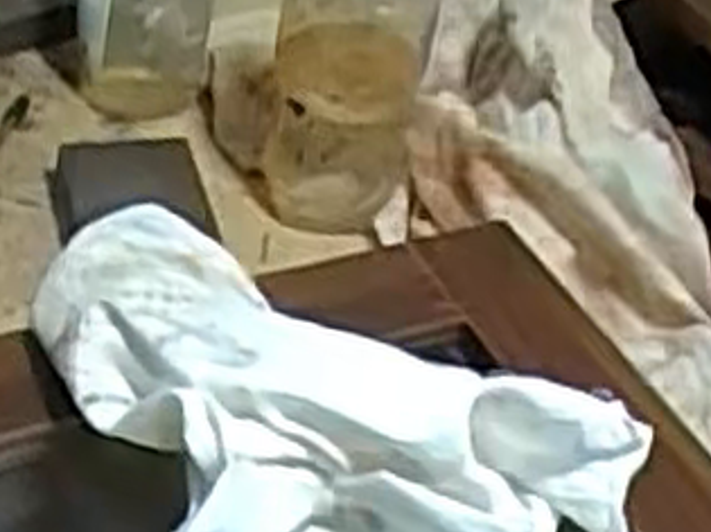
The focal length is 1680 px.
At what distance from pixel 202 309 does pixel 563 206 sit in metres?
0.31

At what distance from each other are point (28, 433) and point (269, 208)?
36.2 cm

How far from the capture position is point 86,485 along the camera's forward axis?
21.02 inches

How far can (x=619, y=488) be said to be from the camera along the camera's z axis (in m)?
0.53

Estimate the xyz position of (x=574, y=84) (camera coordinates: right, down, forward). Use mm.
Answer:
(105, -88, 818)

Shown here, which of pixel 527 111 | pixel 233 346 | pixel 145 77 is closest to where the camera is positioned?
pixel 233 346

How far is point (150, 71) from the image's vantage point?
3.077 feet

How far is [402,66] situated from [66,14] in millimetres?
226

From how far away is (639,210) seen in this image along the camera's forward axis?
78.9 cm

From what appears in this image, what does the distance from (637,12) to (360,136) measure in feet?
0.53

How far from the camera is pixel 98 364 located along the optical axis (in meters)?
0.53

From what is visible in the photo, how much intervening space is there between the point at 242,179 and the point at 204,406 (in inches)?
15.97

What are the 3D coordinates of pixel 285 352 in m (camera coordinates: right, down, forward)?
(-0.022, 0.027, 0.517)

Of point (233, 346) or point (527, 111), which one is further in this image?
point (527, 111)

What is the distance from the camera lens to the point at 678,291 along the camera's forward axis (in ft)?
2.61

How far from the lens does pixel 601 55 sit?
0.82 metres

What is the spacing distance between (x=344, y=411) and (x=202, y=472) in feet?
0.15

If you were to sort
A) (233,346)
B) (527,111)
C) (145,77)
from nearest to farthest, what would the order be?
1. (233,346)
2. (527,111)
3. (145,77)

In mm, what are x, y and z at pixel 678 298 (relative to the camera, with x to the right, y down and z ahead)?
(149, 15, 797)

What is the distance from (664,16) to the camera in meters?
0.86

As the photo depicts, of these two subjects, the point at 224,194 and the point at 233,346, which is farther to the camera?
the point at 224,194

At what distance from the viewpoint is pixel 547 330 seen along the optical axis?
1.997 ft

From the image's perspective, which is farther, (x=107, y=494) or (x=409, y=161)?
(x=409, y=161)
